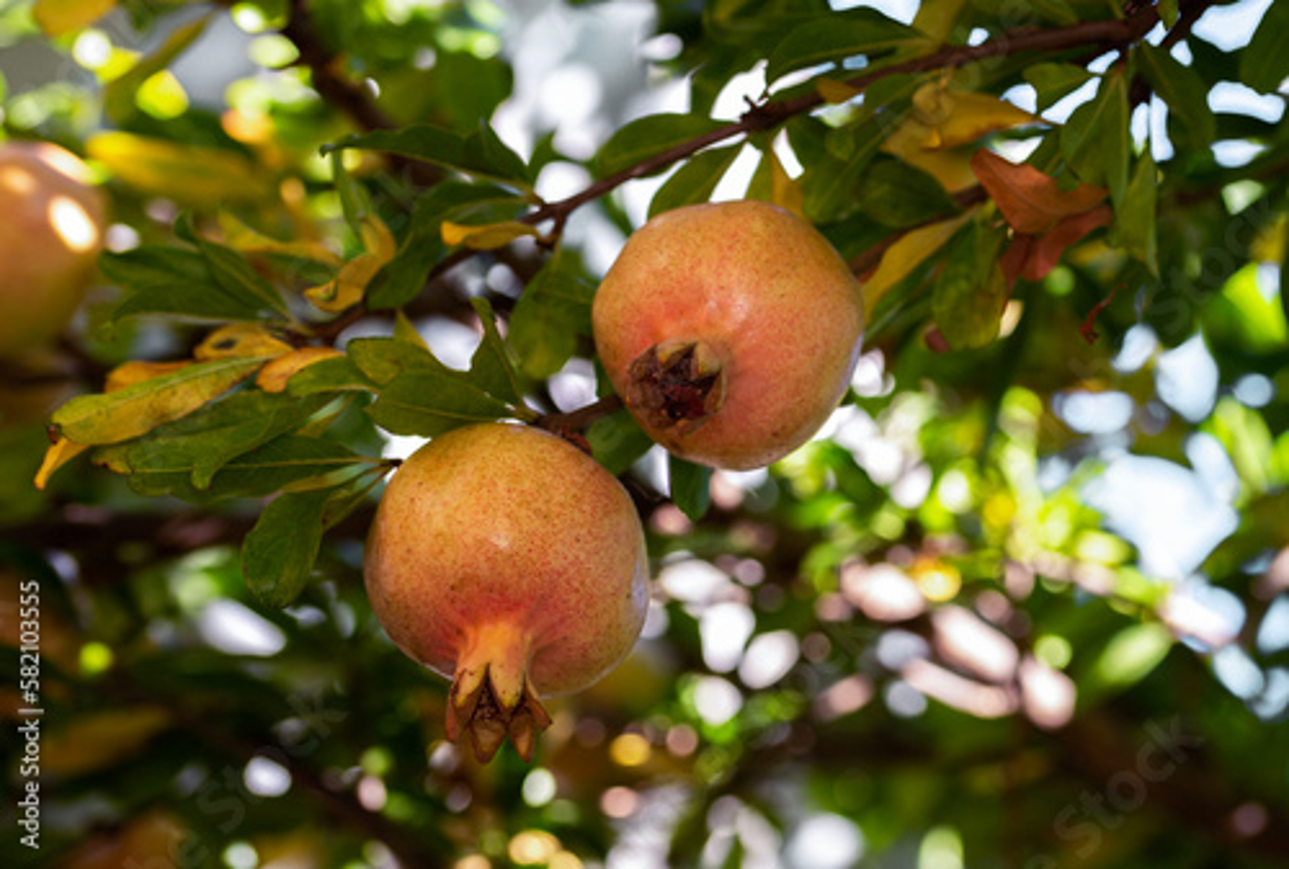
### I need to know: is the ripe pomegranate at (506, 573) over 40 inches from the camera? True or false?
false

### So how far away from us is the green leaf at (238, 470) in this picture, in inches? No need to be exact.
~23 inches

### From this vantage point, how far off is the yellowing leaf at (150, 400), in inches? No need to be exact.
~23 inches

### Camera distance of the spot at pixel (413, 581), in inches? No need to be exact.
~22 inches

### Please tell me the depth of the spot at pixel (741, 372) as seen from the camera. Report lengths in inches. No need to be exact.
~22 inches

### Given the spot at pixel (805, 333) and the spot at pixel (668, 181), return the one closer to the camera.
the spot at pixel (805, 333)

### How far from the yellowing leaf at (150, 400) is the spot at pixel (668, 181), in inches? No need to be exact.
~7 inches

